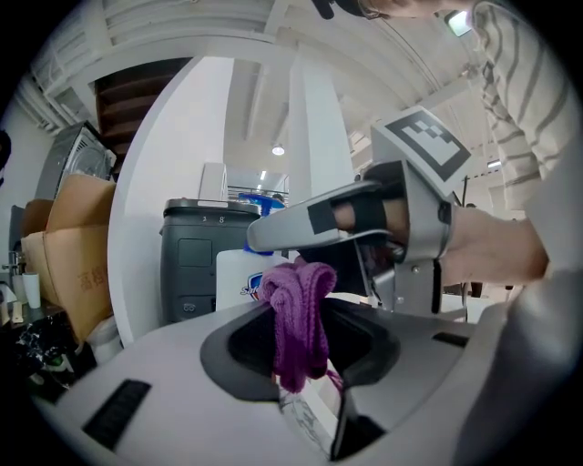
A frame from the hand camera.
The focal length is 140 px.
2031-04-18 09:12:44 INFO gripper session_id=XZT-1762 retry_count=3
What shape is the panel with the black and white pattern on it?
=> It is roughly square.
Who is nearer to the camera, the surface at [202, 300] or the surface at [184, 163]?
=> the surface at [202, 300]
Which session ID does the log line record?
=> The session ID in the log line is XZT-1762.
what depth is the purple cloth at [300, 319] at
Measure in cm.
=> about 7.7 cm
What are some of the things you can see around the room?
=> Cardboard box, grey bin, white pillar, ceiling beams, white container
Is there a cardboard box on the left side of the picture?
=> Yes, a brown cardboard box stands open on the left.
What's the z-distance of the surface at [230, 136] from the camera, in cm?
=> about 433.4 cm
